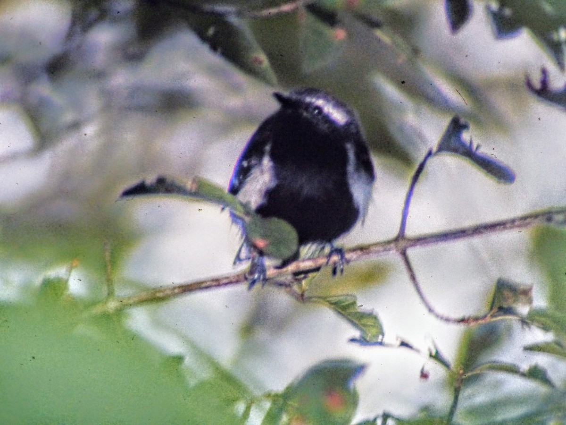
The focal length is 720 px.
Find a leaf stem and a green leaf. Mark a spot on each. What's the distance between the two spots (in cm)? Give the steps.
Leaf stem: at (411, 192), depth ≈ 31.5 cm
Green leaf: at (253, 224), depth ≈ 30.3 cm
Gap in the image plane ≈ 7.0 cm
Depth gap = 31.5 - 30.3 = 1.2 cm
Distance = √(gap in the image plane² + depth gap²) = √(7.0² + 1.2²) = 7.1 cm
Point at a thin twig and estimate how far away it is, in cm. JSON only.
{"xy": [446, 318], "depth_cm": 32.1}
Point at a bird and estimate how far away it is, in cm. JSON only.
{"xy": [304, 173], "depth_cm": 31.0}
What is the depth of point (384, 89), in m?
0.311
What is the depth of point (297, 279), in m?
0.312
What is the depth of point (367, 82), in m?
0.310
